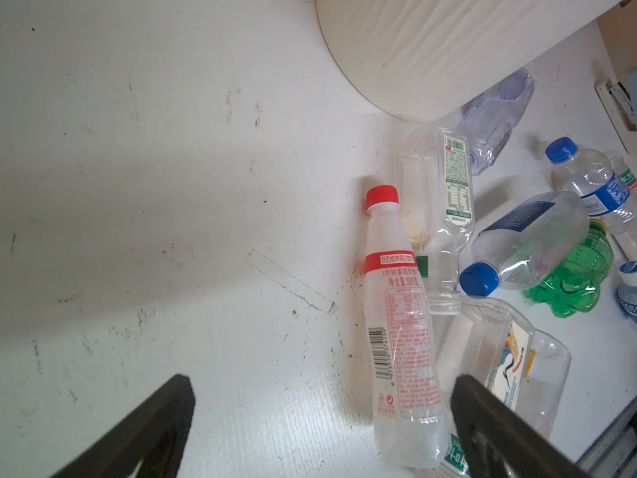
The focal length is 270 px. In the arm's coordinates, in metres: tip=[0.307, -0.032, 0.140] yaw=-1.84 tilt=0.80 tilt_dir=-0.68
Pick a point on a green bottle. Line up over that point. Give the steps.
Green bottle: at (569, 289)
Going straight down, the gripper lands at: (262, 347)
Gap right in the image ~ 0.332 m
Gap up in the image ~ 0.045 m
Image right, in the arm's axes = (cos(yaw), sin(yaw)) = (cos(-1.84), sin(-1.84)) = (-0.266, -0.964)
Image up, in the arm's axes = (-sin(yaw), cos(yaw)) = (0.964, -0.266)
Move = gap right * image right + gap up * image up = 0.332 * (-0.266, -0.964) + 0.045 * (0.964, -0.266) = (-0.045, -0.332) m
New position = tip + move = (0.307, -0.032) + (-0.045, -0.332) = (0.262, -0.364) m
Length of the move = sqrt((-0.045)**2 + (-0.332)**2) = 0.335 m
Lined up before the move (within 0.02 m)? 0.335 >= 0.02, so no
